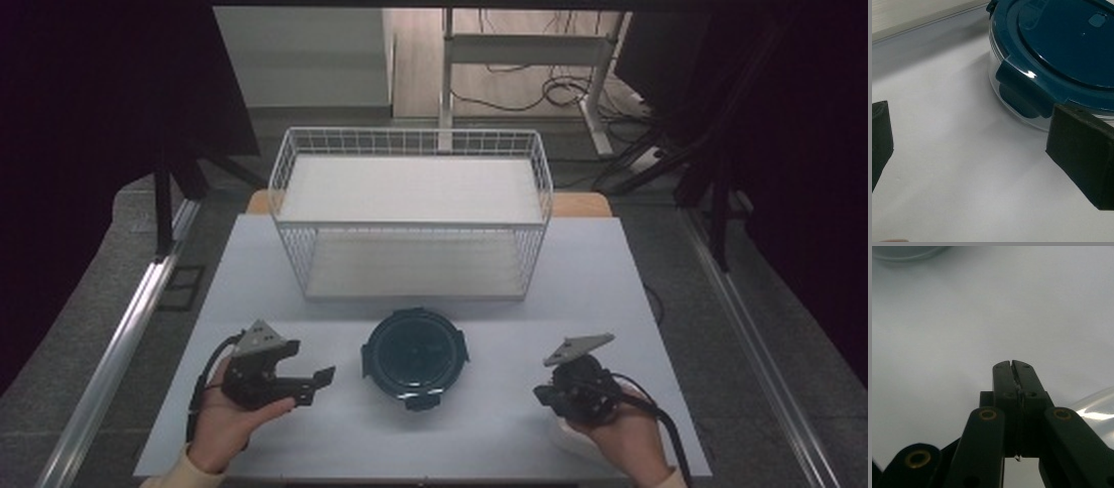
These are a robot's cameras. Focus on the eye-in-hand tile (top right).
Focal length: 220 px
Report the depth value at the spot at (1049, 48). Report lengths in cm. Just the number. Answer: 16.8
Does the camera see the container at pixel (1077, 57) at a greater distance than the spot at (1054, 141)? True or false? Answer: True.
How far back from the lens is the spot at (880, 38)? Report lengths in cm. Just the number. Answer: 21.0
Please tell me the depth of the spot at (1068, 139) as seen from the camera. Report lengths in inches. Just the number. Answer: 4.0
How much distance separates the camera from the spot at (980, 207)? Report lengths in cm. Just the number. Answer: 16.5
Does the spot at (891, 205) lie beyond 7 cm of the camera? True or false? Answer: True.
